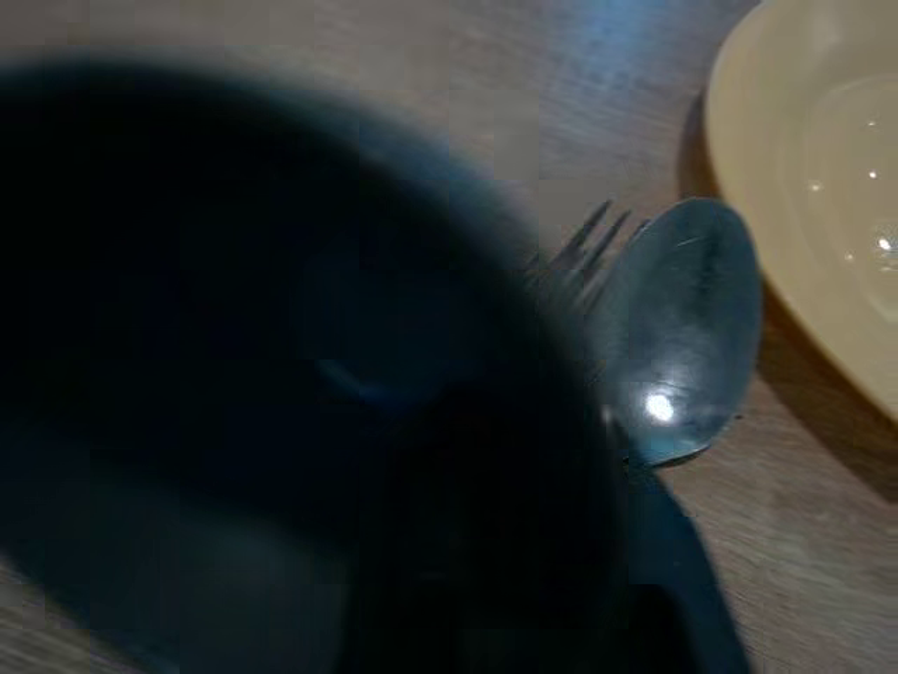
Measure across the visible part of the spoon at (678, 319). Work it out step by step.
True size ≈ 4.7 cm
Opposite edges: (656, 216), (706, 448)
Size in pixels = √((706 − 656)² + (448 − 216)²) = 237 px
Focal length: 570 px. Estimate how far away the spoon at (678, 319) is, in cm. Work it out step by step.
Depth = focal length × true size / size in pixels = 570 × 4.7 / 237 = 11.3 cm
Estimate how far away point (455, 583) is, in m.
0.061
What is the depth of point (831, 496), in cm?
11.7
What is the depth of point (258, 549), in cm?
9.4
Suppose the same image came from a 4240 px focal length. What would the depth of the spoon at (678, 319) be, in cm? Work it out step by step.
Depth = focal length × true size / size in pixels = 4240 × 4.7 / 237 = 84.1 cm
